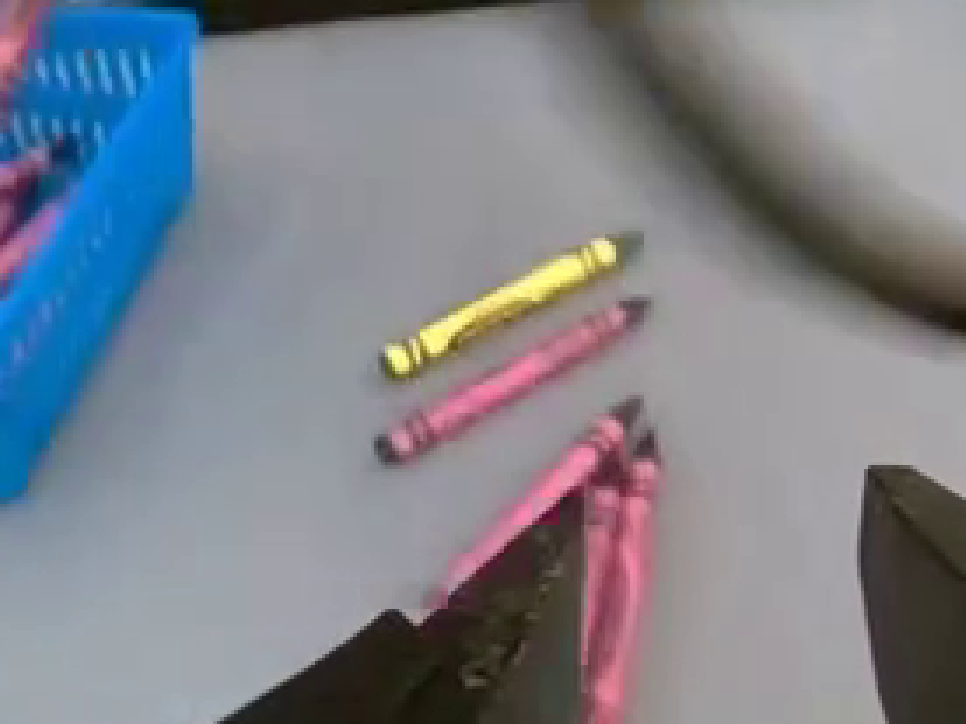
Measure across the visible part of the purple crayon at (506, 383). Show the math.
Real span ≈ 9.0 cm
Edges: (379, 455), (650, 303)
Span in the image = √((650 − 379)² + (455 − 303)²) = 311 px
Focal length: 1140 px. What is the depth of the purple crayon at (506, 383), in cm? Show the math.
Depth = focal length × real span ÷ span in the image = 1140 × 9.0 ÷ 311 = 33.0 cm
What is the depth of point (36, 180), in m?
0.350
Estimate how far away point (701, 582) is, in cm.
27.6
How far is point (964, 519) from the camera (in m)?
0.090
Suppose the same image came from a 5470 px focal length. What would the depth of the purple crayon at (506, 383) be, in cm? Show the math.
Depth = focal length × real span ÷ span in the image = 5470 × 9.0 ÷ 311 = 158.3 cm
